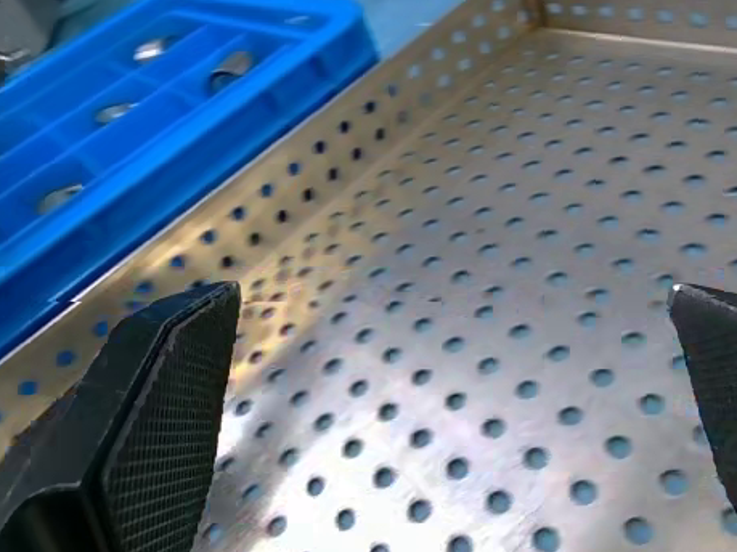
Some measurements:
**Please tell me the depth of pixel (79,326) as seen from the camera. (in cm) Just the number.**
22.2

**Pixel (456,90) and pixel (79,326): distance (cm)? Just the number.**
19.0

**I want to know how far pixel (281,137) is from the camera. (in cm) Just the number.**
26.3

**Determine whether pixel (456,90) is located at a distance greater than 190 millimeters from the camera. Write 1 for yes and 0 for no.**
1

